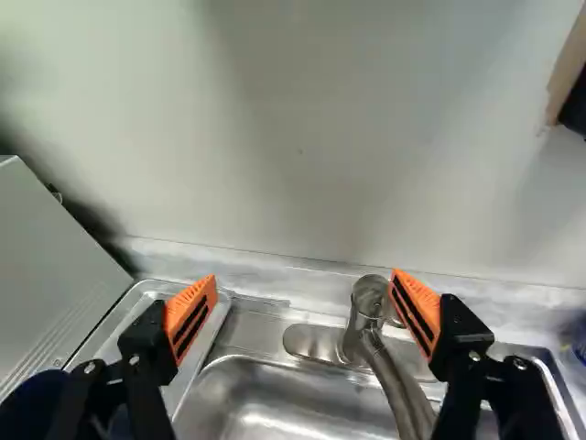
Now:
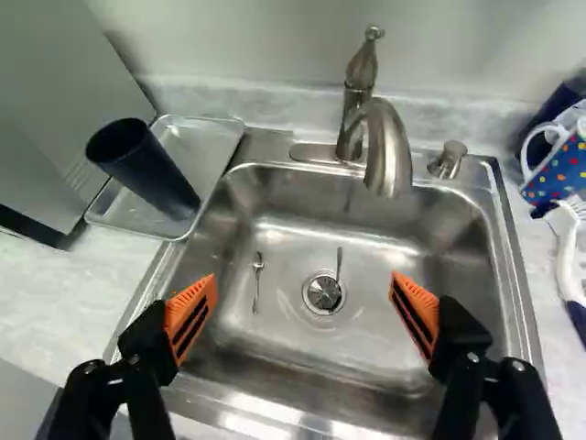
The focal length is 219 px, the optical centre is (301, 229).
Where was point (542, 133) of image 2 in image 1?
out of view
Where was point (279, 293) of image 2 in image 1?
out of view
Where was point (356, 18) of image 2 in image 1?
[359, 217]
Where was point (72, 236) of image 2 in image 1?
out of view
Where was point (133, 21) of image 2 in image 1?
[118, 200]
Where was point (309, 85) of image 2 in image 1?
[308, 263]
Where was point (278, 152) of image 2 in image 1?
[270, 338]
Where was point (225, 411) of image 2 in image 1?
out of view
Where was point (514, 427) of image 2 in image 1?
on the gripper
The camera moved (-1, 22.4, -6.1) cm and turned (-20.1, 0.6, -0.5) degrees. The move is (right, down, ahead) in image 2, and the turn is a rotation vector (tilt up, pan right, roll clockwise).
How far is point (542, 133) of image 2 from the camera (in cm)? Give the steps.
Match in image 1: out of view, so can't triangulate
Depth ≈ 36.4 cm
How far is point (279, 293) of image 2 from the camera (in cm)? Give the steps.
Match in image 1: out of view, so can't triangulate
Depth ≈ 57.4 cm
